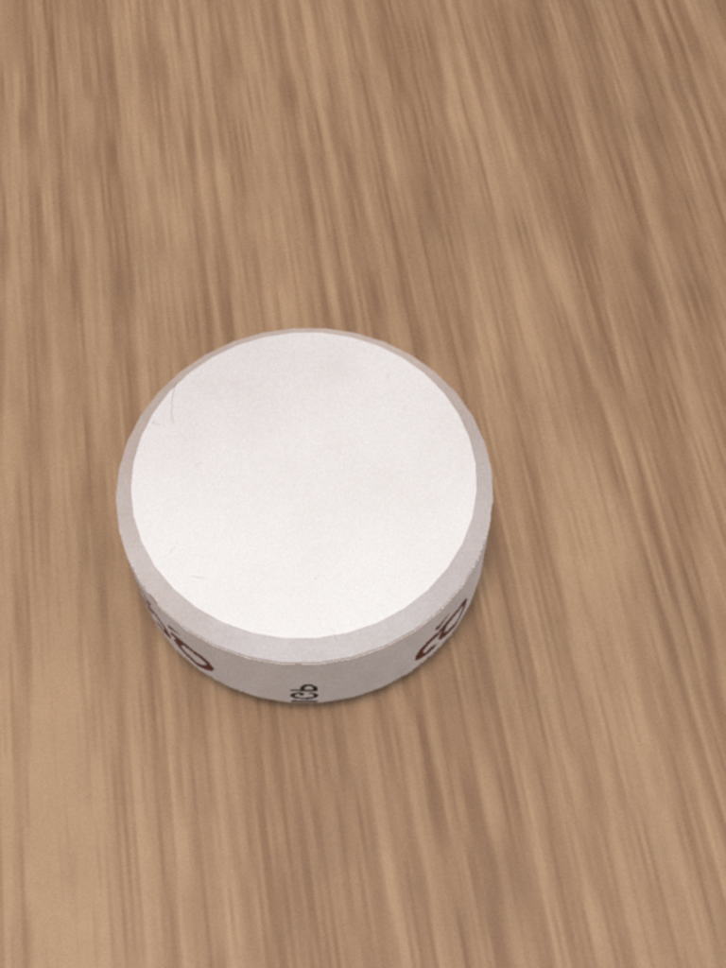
Give me the depth of the point at (104, 562). -> 32.8 cm, roughly.
How far into the scene is the can located at (305, 513), counting from the camera? -> Estimated at 29.5 cm.
Guess how far the point at (268, 481) is from the lens. -> Roughly 29.9 cm from the viewpoint.
Let me check the distance from the point at (323, 384) to the point at (339, 592). -> Roughly 5.2 cm in a straight line.
What's the distance to the point at (339, 592) from the camera position? -> That's 28.7 cm.
Depth comparison between the point at (512, 924) and the point at (697, 468): which is farther? -> the point at (697, 468)
